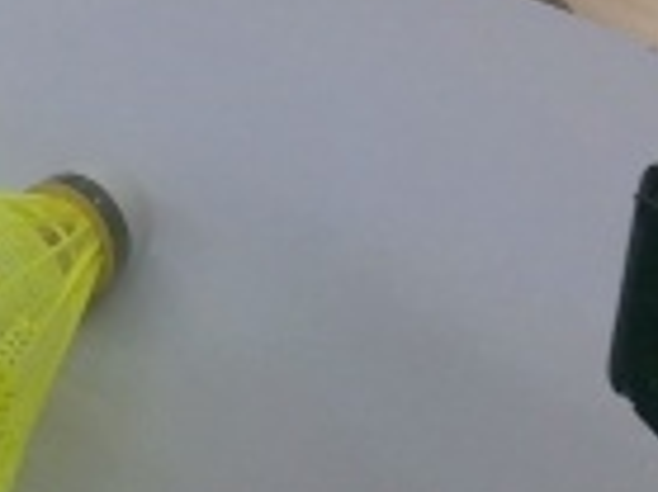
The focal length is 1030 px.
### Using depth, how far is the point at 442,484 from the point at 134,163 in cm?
10.2

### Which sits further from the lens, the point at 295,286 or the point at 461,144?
point at 461,144

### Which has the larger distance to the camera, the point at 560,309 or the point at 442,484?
point at 560,309

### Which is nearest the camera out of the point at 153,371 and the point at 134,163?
point at 153,371

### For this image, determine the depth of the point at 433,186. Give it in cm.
27.3

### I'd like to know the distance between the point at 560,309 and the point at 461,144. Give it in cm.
5.3

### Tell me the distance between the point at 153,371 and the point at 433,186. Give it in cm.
9.3

